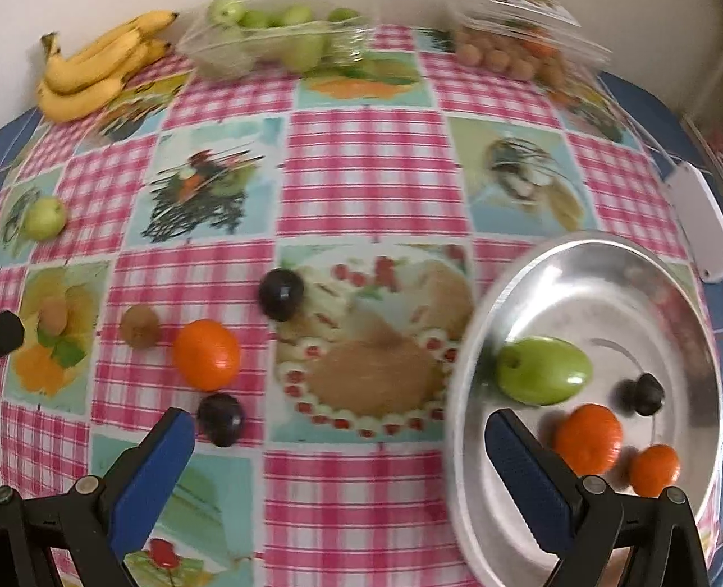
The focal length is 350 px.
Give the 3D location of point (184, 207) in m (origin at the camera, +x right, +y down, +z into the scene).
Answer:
(-0.125, -0.063, 0.217)

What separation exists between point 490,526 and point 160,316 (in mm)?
225

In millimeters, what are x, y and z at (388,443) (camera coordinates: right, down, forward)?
(15, 76, 164)

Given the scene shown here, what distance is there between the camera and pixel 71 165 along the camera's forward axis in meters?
0.242

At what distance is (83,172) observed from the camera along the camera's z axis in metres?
0.237

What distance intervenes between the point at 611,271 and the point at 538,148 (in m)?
0.121

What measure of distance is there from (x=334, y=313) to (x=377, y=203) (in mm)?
79

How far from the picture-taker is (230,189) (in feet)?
0.730

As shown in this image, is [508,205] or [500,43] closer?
[508,205]

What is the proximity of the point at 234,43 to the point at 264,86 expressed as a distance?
0.053 m

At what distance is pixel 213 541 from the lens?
0.450 ft

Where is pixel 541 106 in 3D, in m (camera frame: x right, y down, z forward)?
(0.177, -0.182, 0.266)

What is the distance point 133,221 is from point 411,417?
0.235 metres

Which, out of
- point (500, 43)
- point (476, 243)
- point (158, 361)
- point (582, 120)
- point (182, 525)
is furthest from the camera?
point (500, 43)

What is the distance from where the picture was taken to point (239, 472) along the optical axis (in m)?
0.155

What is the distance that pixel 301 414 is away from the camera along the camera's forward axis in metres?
0.168

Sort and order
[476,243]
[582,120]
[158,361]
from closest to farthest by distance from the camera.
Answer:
[158,361] < [476,243] < [582,120]

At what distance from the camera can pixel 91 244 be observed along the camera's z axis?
8.16 inches

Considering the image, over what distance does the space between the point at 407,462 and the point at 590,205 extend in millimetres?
236

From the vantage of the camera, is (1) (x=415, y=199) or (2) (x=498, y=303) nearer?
(2) (x=498, y=303)

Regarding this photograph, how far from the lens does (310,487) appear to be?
15.4cm

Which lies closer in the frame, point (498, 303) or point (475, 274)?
point (498, 303)

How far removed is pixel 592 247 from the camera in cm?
17.6
